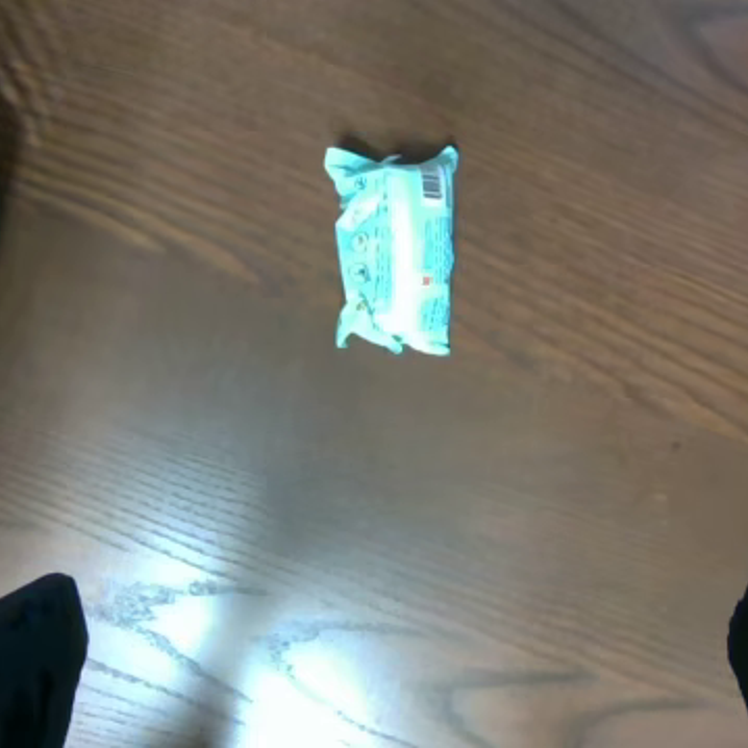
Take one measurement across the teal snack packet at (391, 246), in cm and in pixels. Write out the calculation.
Physical size ≈ 11.4 cm
Opposite edges: (391, 157), (391, 351)
Size in pixels = 351 - 157 = 194 px
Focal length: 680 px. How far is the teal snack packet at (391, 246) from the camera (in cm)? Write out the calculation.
Distance from the camera = focal length * physical size / size in pixels = 680 * 11.4 / 194 = 40.0 cm
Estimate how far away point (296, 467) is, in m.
0.425
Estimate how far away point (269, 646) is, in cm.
42.7
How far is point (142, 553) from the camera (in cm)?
41.7
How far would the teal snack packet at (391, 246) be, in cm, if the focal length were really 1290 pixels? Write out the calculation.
Distance from the camera = focal length * physical size / size in pixels = 1290 * 11.4 / 194 = 75.8 cm
